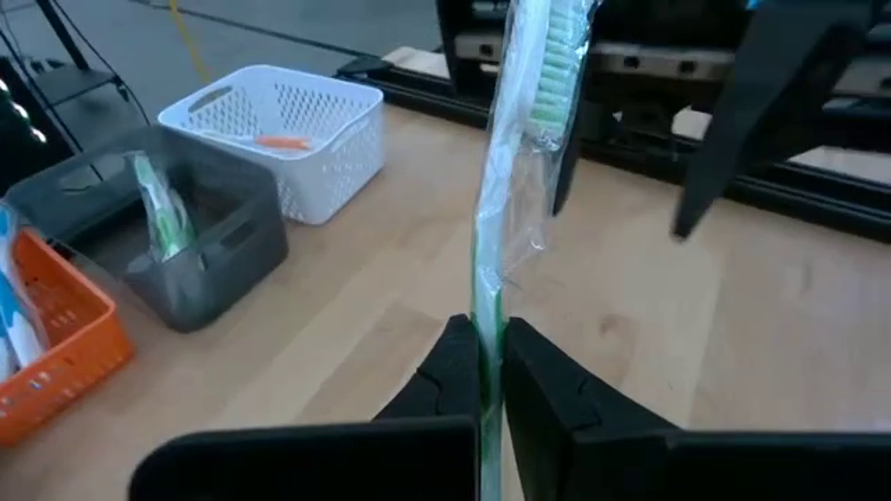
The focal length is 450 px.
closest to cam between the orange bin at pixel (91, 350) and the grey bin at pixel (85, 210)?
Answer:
orange bin
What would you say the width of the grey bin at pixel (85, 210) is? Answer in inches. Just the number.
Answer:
5.9
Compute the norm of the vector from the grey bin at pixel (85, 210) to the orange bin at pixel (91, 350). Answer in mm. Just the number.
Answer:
180
